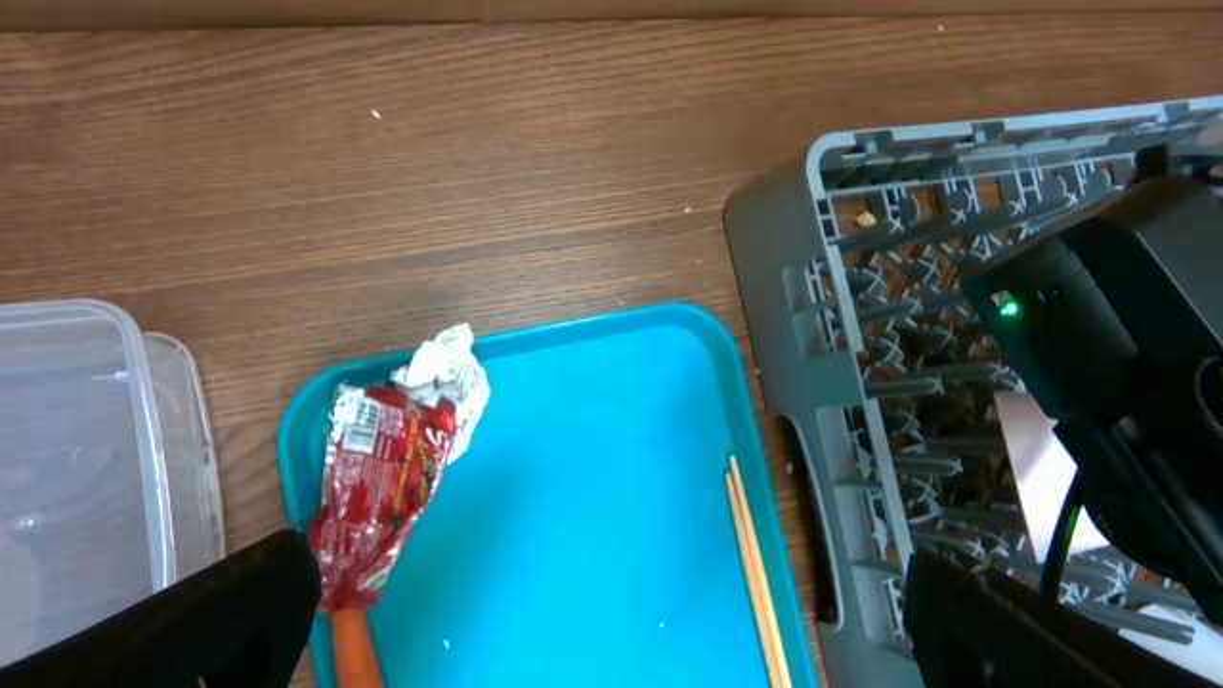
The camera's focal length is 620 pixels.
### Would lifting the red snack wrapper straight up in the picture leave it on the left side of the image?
yes

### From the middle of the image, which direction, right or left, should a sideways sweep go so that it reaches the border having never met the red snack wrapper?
right

